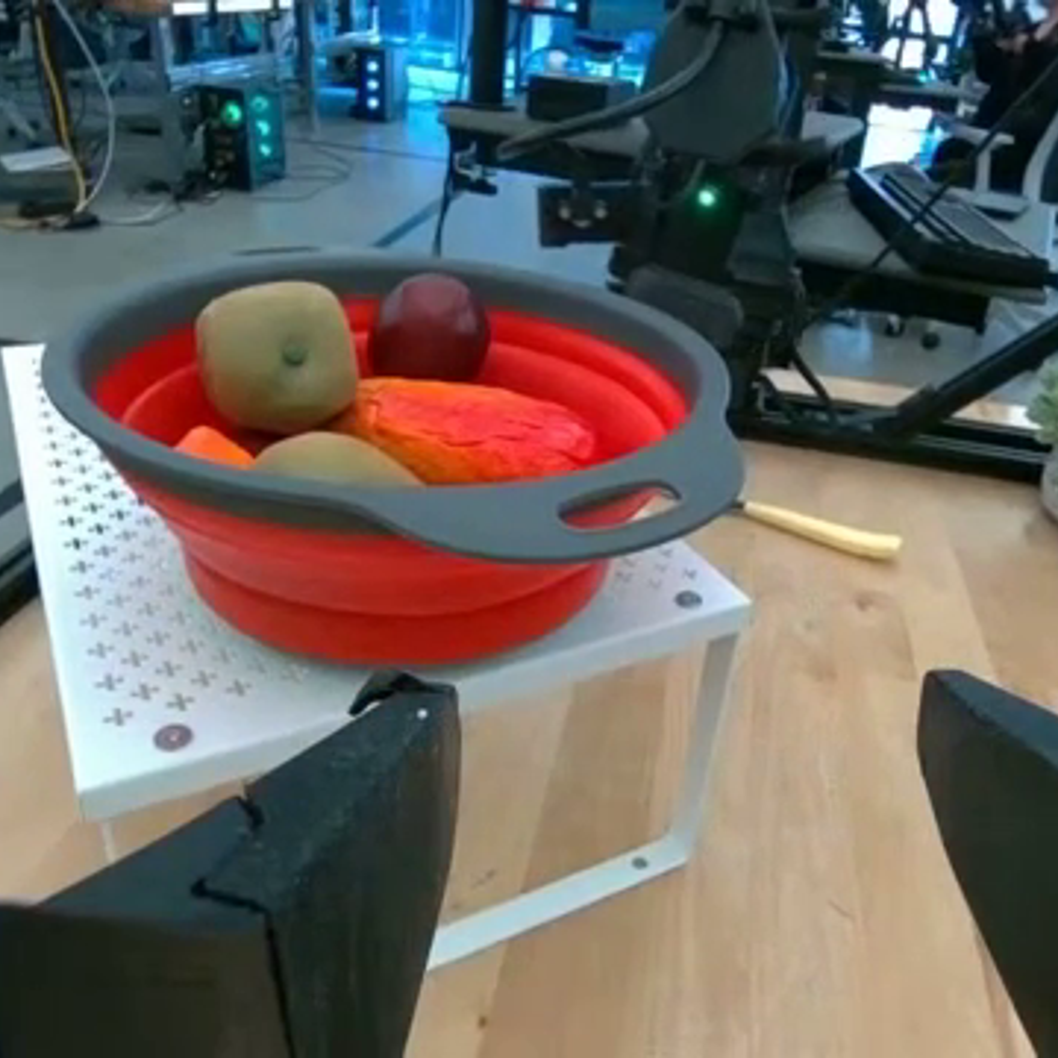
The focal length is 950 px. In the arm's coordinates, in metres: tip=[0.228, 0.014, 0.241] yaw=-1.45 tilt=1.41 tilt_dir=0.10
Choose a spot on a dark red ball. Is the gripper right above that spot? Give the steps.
Dark red ball: pixel (430, 336)
Going straight down, the gripper lands: below the image
Gap right in the image ≈ -0.067 m
Gap up in the image ≈ 0.244 m
Image right, in the arm's axes = (cos(yaw), sin(yaw)) = (cos(-1.45), sin(-1.45)) = (0.121, -0.993)
Image up, in the arm's axes = (-sin(yaw), cos(yaw)) = (0.993, 0.121)
Move = gap right * image right + gap up * image up = -0.067 * (0.121, -0.993) + 0.244 * (0.993, 0.121) = (0.234, 0.096) m
Goal = tip + move = (0.228, 0.014) + (0.234, 0.096) = (0.462, 0.110) m
Distance to move = sqrt(0.234^2 + 0.096^2) = 0.253 m
Lined up (within 0.02 m)? 0.253 >= 0.02, so no
